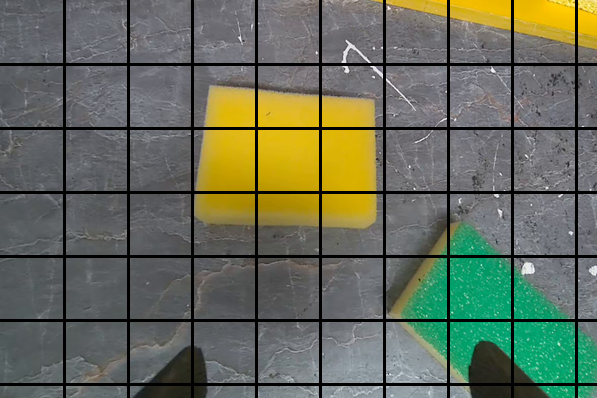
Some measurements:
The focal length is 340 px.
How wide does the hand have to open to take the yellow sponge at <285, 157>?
~0.097 m

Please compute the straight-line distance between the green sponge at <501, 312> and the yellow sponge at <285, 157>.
~0.153 m

